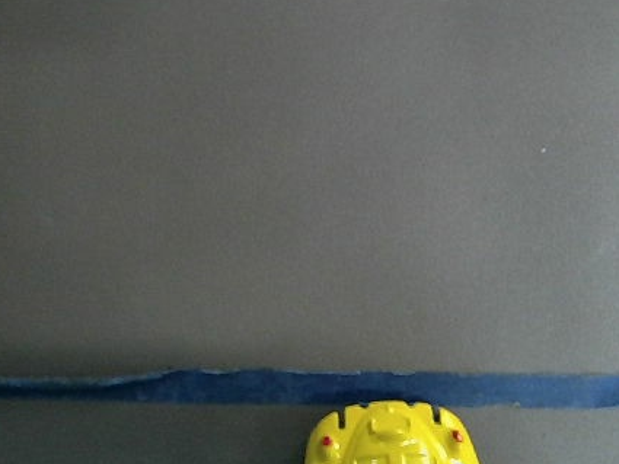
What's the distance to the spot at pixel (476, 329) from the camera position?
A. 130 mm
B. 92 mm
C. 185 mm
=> C
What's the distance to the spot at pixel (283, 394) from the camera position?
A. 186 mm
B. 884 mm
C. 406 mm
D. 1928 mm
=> A
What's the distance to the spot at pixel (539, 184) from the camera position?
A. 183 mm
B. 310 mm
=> A
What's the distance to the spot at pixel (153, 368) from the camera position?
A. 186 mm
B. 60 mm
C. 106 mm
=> A
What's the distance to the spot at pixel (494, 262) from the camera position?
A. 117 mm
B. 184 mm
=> B
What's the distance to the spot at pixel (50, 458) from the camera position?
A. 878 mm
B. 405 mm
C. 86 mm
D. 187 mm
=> D
